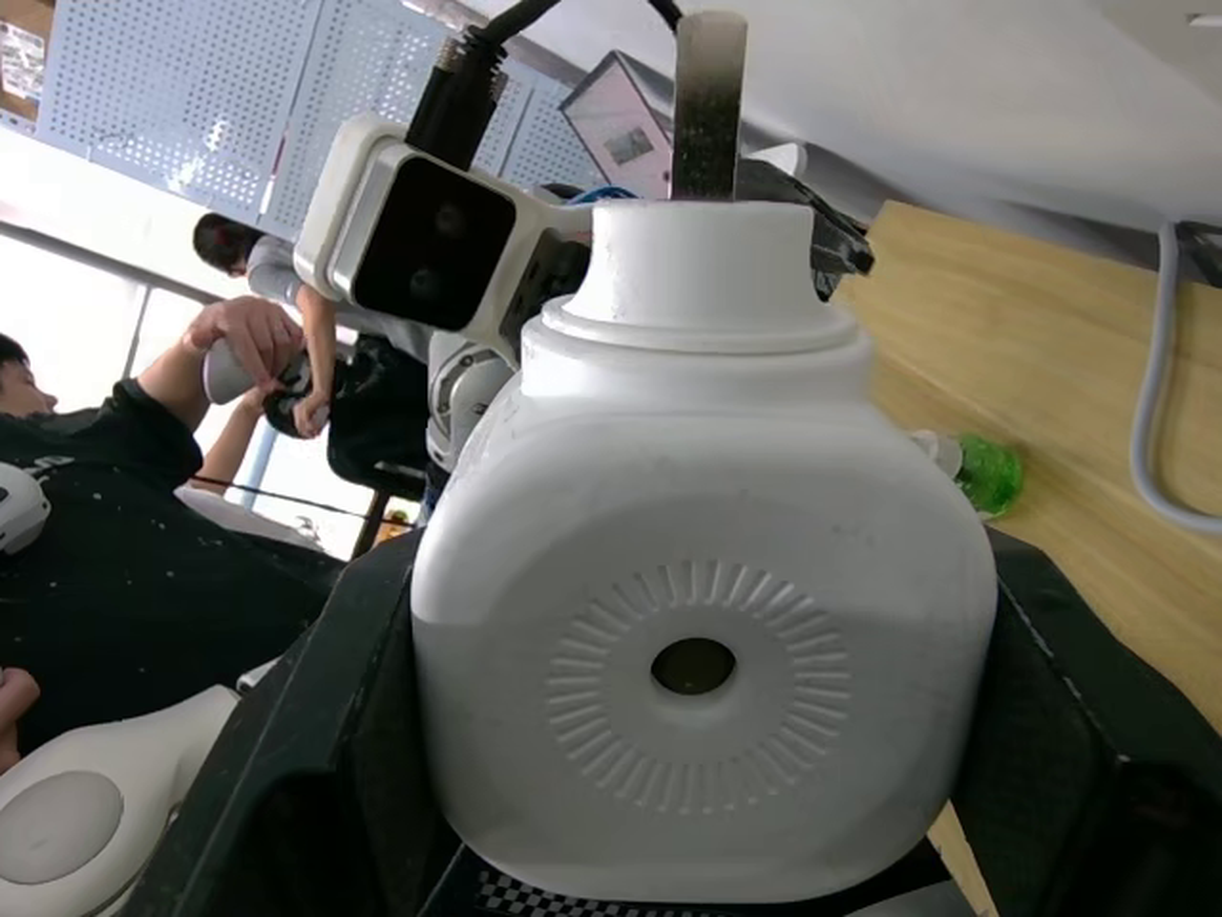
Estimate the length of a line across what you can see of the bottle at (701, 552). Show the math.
True size ≈ 5.3 cm
Opposite edges: (423, 548), (992, 557)
Size in the image = √((992 - 423)² + (557 - 548)²) = 569 px
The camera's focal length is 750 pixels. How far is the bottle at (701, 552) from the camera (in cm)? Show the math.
Distance from the camera = focal length · true size / size in the image = 750 · 5.3 / 569 = 7.0 cm
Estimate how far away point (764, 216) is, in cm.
6.6
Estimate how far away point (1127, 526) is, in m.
0.334
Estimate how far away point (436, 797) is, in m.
0.077
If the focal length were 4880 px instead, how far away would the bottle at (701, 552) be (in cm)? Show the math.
Distance from the camera = focal length · true size / size in the image = 4880 · 5.3 / 569 = 45.5 cm
